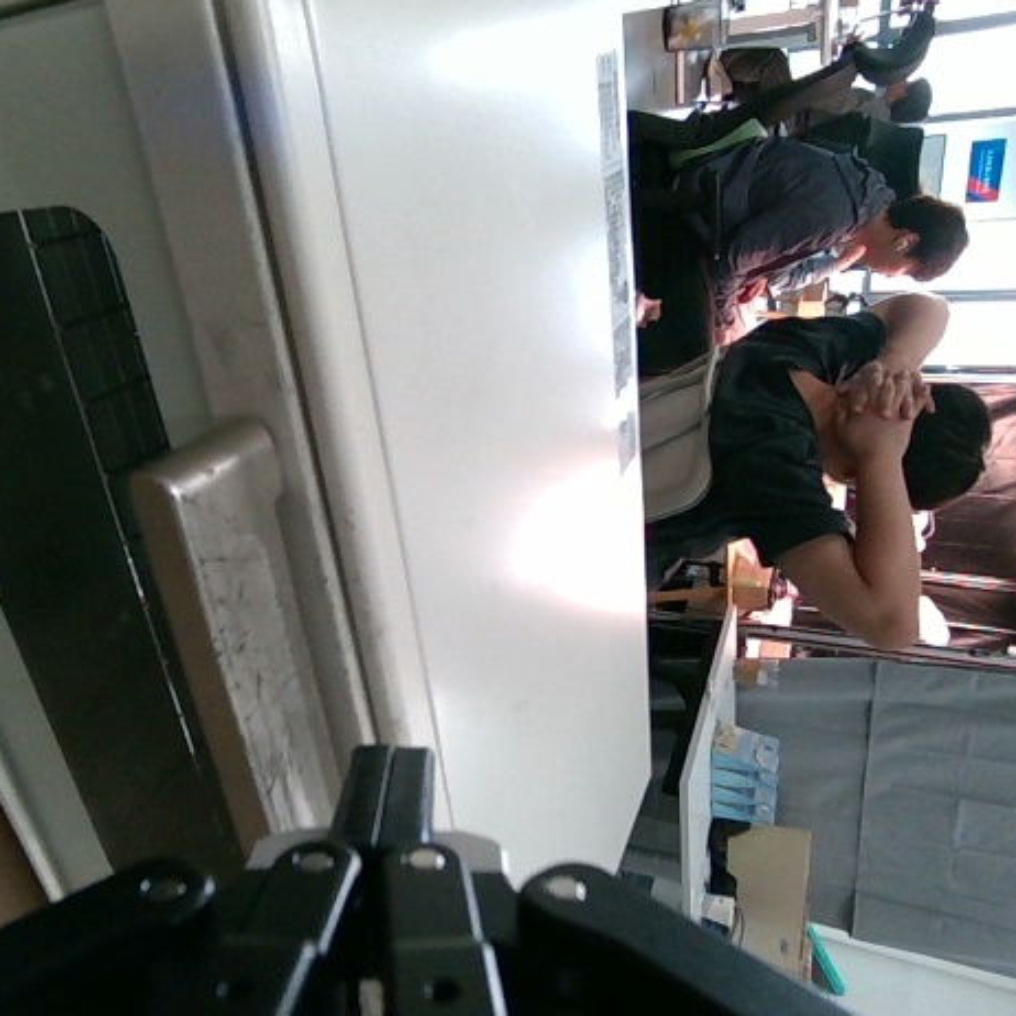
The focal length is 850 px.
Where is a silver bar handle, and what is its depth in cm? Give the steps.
Position in the image: (243, 621)
Endpoints: (177, 650), (299, 622)
Span in pixels = √((299 - 177)² + (650 - 622)²) = 125 px
Physical span ≈ 2.5 cm
Depth = focal length · physical span / span in pixels = 850 · 2.5 / 125 = 17.0 cm
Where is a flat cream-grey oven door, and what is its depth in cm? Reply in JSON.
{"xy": [12, 467], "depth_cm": 26.6}
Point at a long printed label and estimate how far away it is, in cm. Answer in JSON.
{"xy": [614, 225], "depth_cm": 29.7}
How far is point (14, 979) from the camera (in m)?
0.085
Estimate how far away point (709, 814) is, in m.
2.335
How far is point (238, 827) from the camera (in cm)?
17.5
